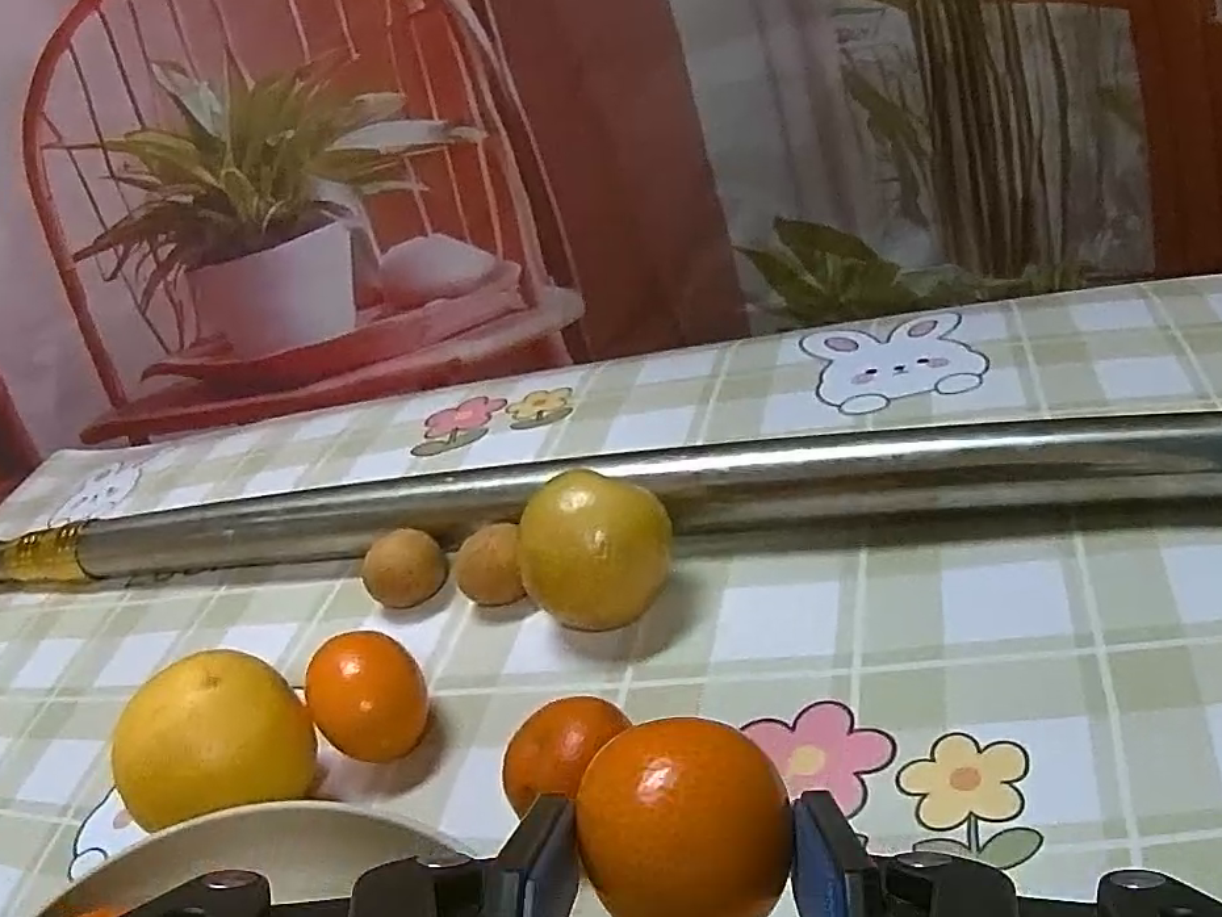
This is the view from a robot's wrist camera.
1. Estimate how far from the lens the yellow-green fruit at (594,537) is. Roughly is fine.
29 centimetres.
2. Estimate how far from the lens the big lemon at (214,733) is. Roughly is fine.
25 centimetres.
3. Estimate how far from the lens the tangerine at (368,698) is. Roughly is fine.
28 centimetres.
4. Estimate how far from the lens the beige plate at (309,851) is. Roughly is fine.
24 centimetres.
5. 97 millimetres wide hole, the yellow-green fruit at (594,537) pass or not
Yes.
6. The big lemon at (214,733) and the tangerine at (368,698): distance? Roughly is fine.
5 centimetres.
